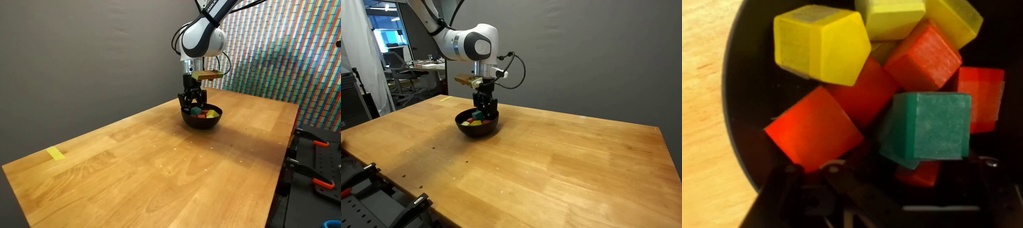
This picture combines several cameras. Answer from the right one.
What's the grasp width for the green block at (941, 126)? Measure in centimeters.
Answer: Probably around 3.8 centimeters.
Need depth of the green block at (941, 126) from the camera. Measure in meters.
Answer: Depth: 0.119 meters.
